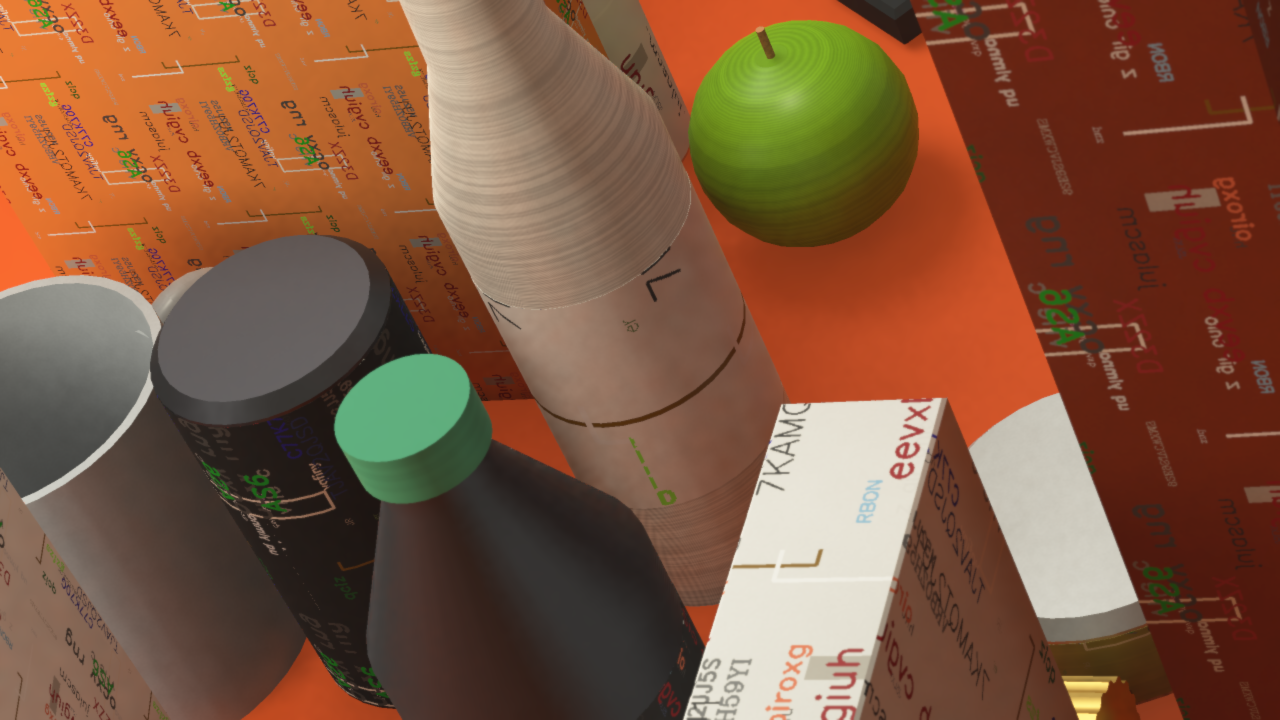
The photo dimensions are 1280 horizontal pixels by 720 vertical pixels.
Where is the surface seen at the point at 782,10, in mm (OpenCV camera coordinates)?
(44, -109, 1137)

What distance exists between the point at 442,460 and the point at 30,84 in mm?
305

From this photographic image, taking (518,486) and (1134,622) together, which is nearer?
(518,486)

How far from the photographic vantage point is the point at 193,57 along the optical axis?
3.207 feet

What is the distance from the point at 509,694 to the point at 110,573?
0.218 metres

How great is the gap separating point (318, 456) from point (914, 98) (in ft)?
0.855

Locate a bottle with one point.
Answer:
[504, 569]

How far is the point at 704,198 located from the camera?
3.564 ft

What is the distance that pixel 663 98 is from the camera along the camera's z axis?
108.2cm

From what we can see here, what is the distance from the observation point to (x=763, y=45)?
1.019m

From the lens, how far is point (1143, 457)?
2.323 ft

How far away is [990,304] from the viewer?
3.323ft

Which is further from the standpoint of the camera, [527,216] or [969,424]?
[969,424]

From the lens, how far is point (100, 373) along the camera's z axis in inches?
39.99

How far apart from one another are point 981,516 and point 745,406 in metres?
0.189

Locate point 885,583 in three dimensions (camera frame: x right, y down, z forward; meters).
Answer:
(0.047, 0.043, 0.706)

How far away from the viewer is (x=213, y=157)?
1.006 meters
